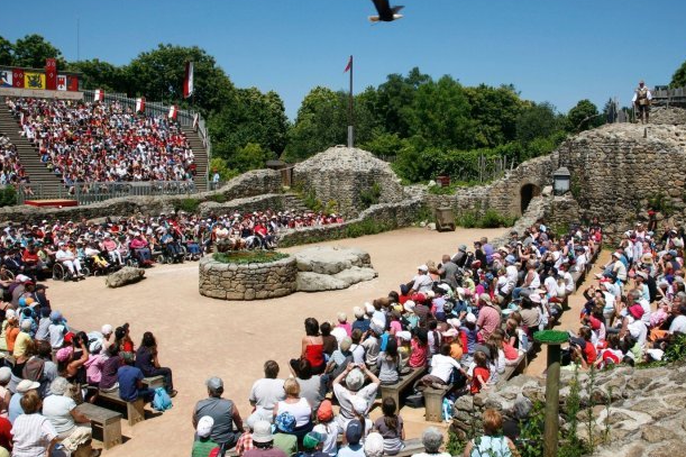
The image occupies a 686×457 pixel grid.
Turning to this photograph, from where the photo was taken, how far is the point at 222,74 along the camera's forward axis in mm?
67291

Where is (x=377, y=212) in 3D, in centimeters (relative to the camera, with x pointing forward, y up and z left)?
(2593, 70, -154)

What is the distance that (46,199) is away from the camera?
23012 mm

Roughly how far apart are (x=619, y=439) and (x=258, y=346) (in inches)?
323

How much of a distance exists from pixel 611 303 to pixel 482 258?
474 centimetres

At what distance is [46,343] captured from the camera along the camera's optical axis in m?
8.36

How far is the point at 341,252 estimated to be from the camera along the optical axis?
59.1 feet

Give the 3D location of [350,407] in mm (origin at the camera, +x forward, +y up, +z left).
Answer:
(6834, -2038, -94)

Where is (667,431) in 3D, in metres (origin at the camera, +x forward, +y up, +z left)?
(4.31, -1.49, -2.38)

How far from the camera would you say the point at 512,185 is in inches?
1088

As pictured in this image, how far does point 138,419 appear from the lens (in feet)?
27.8

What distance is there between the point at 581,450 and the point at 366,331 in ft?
15.3

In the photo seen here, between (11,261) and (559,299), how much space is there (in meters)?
13.8

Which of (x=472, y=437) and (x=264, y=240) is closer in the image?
(x=472, y=437)

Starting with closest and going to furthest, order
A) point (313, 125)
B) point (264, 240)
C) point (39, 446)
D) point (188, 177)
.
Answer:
point (39, 446) → point (264, 240) → point (188, 177) → point (313, 125)

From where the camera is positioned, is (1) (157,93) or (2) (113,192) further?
(1) (157,93)

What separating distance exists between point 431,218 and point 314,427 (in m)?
22.1

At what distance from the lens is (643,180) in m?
18.8

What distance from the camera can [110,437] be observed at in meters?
7.73

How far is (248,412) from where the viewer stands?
8.77m

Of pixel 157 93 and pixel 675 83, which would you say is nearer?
pixel 675 83

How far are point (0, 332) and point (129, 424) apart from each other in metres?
3.47

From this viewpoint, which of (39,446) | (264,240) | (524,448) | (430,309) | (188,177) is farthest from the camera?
(188,177)
